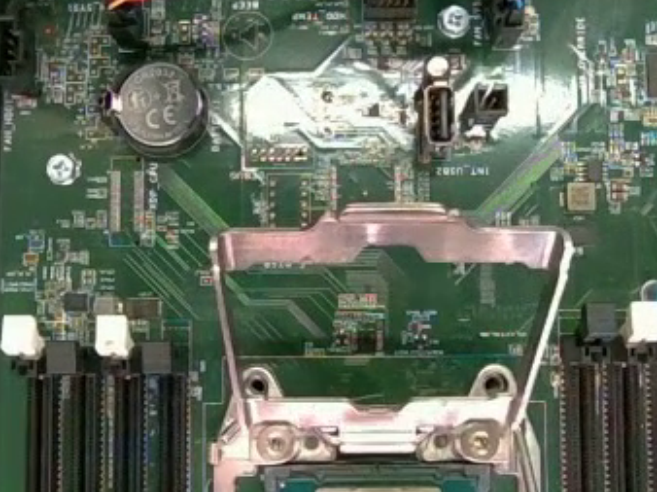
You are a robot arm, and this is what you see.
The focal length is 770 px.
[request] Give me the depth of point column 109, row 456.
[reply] 6.9 in
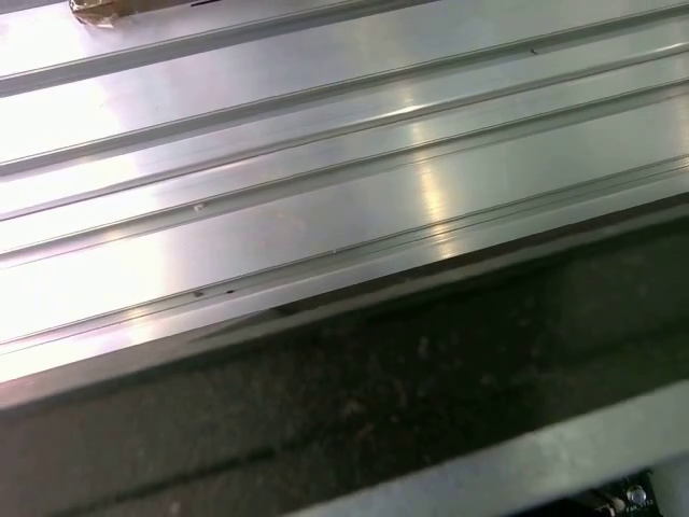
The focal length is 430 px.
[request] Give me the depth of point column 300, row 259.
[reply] 8.3 in
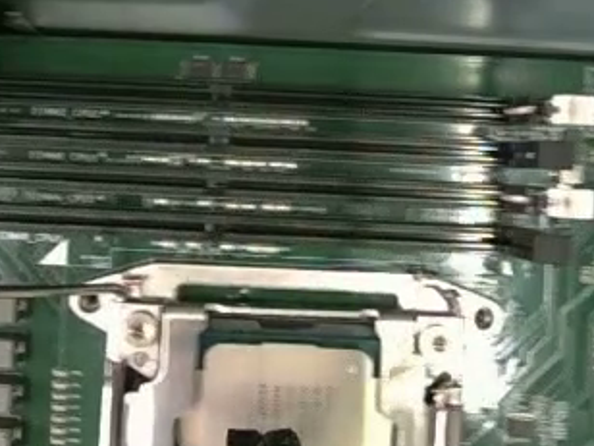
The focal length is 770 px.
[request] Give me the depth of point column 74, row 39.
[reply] 6.9 in
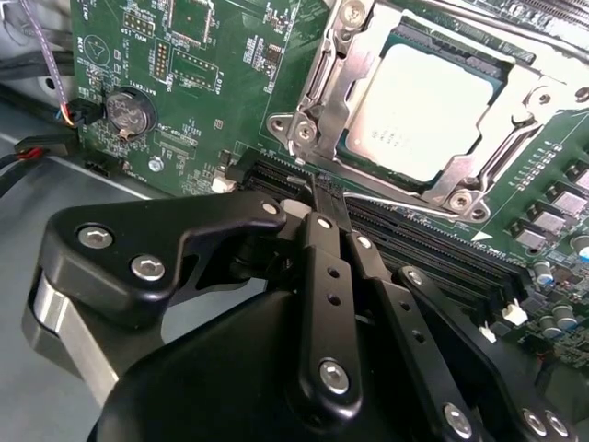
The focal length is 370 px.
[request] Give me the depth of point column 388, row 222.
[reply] 6.6 in
